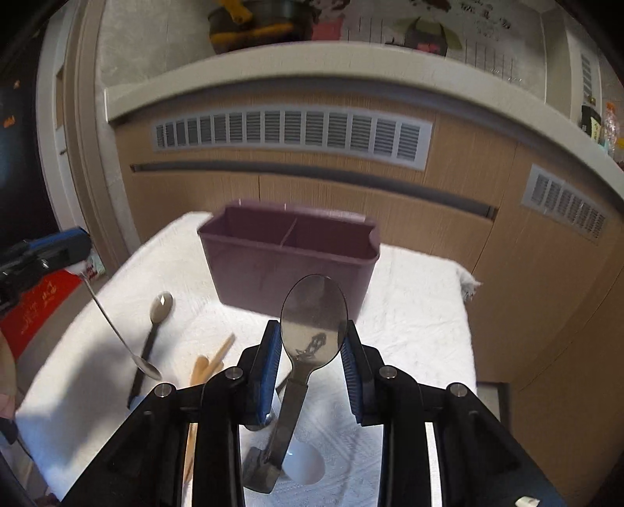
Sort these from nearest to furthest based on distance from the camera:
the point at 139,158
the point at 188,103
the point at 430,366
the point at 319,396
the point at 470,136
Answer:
1. the point at 319,396
2. the point at 430,366
3. the point at 470,136
4. the point at 188,103
5. the point at 139,158

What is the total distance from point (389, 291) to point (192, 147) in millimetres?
475

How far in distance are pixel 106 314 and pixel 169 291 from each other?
0.378ft

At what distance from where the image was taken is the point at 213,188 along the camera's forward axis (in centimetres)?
47.3

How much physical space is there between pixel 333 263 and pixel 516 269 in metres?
0.420

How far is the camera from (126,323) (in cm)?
25.0

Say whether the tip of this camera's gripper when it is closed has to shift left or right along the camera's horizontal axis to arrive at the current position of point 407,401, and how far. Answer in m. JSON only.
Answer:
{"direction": "right", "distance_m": 0.030}

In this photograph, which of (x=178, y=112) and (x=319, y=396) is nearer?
(x=319, y=396)

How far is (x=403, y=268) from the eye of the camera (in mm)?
369

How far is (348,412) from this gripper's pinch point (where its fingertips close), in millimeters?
127

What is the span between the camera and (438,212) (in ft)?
1.182

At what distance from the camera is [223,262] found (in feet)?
0.825

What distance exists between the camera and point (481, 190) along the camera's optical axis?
1.017ft

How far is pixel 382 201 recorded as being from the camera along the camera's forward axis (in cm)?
38.6

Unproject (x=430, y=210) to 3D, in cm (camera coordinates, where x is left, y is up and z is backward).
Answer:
(-20.3, 9.3, -36.4)

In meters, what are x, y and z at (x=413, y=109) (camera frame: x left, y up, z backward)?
(-0.154, 0.233, -0.280)

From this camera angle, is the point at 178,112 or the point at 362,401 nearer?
the point at 362,401

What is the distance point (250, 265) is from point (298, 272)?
0.168ft

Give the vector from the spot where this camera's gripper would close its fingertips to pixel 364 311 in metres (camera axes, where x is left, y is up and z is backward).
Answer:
(-0.068, -0.023, -0.167)

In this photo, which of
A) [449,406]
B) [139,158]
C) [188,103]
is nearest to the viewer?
[449,406]

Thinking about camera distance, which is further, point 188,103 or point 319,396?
point 188,103

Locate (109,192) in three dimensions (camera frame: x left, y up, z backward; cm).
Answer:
(60.0, 21.5, -50.5)

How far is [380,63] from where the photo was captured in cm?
23.5

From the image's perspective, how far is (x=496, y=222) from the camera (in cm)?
32.6

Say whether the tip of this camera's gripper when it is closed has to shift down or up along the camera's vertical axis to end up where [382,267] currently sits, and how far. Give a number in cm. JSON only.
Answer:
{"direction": "up", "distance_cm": 3.3}

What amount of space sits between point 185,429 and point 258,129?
43.1 centimetres

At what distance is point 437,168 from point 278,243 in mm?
274
